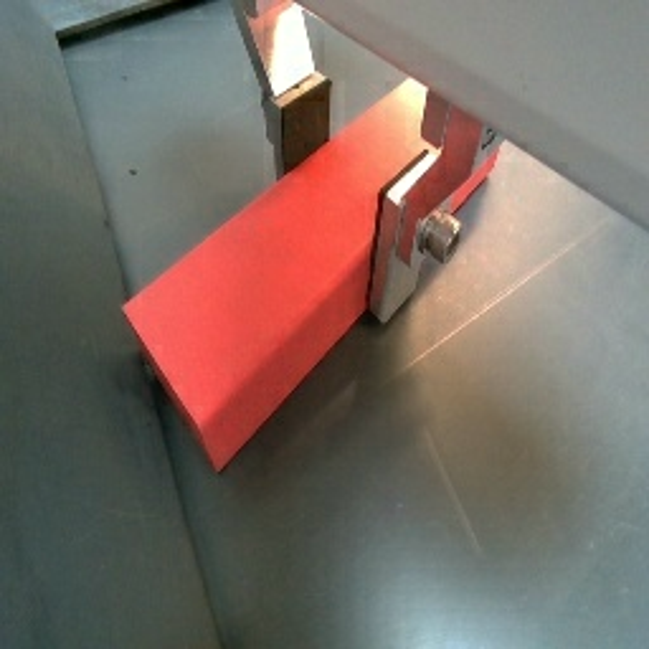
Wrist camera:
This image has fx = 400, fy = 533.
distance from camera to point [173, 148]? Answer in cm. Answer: 19.3
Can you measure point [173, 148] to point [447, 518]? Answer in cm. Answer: 17.2
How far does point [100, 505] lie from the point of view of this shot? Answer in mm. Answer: 87
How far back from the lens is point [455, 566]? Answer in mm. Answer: 103
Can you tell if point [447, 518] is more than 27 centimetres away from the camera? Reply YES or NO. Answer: NO
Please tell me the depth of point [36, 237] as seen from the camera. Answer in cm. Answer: 12.1
